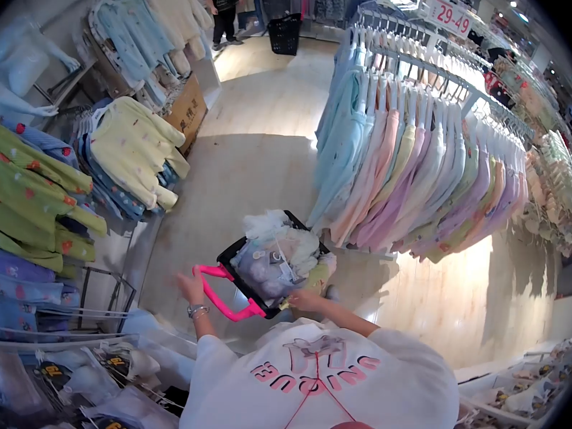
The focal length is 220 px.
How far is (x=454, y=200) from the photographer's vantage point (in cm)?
61.1

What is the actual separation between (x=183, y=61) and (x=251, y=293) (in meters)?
1.72

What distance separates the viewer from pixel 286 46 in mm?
2185

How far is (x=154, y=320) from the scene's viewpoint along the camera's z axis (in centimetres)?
114.2

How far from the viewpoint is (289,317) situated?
1421mm

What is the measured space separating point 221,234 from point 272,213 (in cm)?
61.2

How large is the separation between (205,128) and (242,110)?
0.42 metres

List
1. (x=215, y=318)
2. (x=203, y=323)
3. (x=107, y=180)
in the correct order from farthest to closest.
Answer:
(x=215, y=318)
(x=107, y=180)
(x=203, y=323)

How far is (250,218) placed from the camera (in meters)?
1.10

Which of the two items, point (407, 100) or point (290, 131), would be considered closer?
point (407, 100)

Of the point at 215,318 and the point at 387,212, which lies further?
the point at 215,318

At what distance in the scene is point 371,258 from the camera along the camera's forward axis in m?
1.48

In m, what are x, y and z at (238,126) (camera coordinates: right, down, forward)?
(-0.431, -0.830, 1.922)

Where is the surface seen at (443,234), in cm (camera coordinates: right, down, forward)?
(64.7, 7.3, 73.5)

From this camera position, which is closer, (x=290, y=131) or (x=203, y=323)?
(x=203, y=323)

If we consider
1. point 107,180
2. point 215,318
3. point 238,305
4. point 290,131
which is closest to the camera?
point 107,180

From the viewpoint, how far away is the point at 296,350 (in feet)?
1.16

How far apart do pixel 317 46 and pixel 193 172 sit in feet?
7.56

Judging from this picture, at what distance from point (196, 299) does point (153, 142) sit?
1108 mm

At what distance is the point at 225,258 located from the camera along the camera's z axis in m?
1.03

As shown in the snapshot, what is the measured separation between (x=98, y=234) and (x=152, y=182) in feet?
1.87

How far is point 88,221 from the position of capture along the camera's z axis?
2.364 feet

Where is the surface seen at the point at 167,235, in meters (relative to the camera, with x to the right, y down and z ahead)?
(-0.929, 0.162, 1.555)
